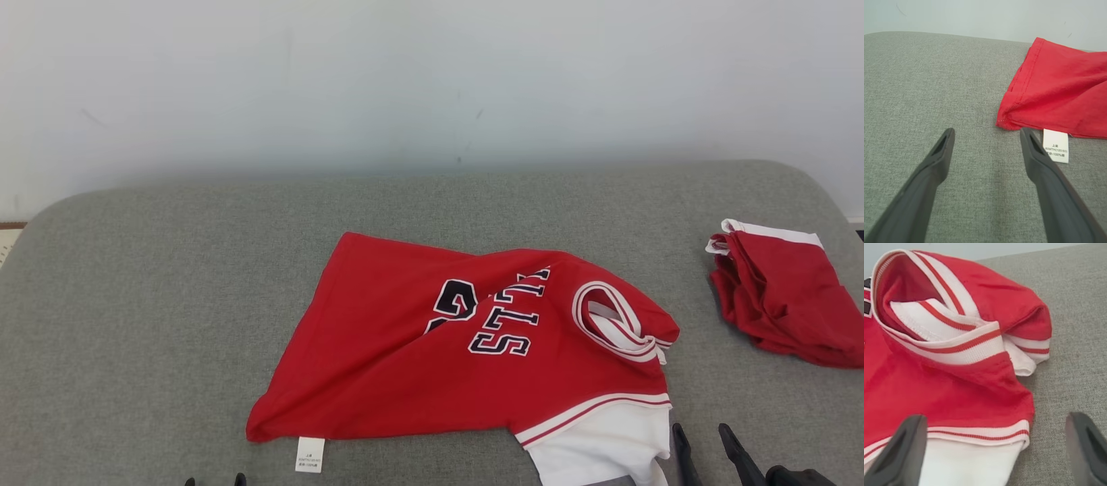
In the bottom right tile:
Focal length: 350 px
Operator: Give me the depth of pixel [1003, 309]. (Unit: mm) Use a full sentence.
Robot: From the lens, pixel [1003, 309] is about 198 millimeters away.
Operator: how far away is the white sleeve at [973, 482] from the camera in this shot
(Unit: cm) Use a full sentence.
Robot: Seen from the camera, the white sleeve at [973, 482] lies at a depth of 15.4 centimeters.
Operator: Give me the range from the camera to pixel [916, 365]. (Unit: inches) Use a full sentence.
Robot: Looking through the camera, pixel [916, 365] is about 8.5 inches away.
